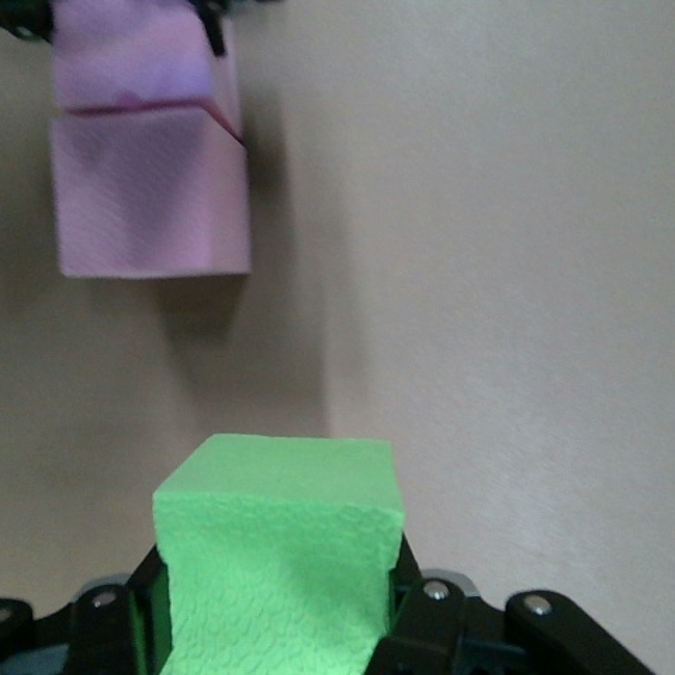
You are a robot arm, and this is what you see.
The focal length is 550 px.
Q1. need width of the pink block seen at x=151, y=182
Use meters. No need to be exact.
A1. 0.08 m

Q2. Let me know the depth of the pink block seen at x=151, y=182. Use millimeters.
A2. 203 mm

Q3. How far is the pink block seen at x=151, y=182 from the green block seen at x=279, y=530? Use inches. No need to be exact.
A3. 6 in

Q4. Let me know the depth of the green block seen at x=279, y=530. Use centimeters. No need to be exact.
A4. 12 cm

